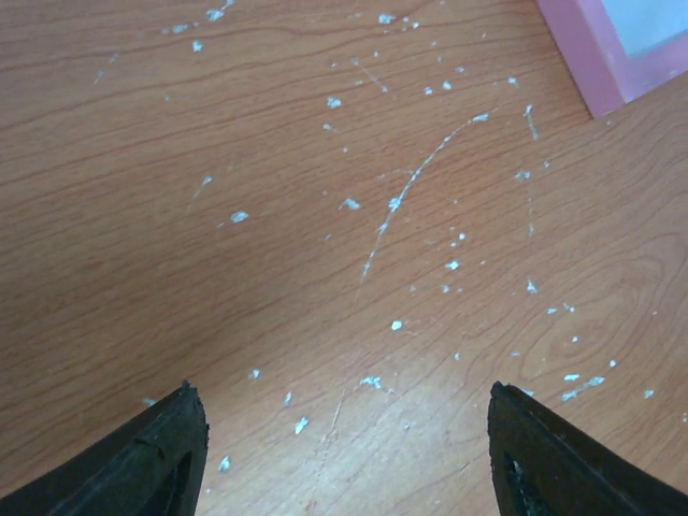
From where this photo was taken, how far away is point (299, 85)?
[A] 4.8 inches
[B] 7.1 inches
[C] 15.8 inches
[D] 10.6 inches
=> [B]
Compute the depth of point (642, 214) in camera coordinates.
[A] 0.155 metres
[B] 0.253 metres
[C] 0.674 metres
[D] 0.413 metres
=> [B]
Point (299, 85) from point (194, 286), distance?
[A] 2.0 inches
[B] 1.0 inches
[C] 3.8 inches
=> [C]
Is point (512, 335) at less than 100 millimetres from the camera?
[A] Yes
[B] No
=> [B]
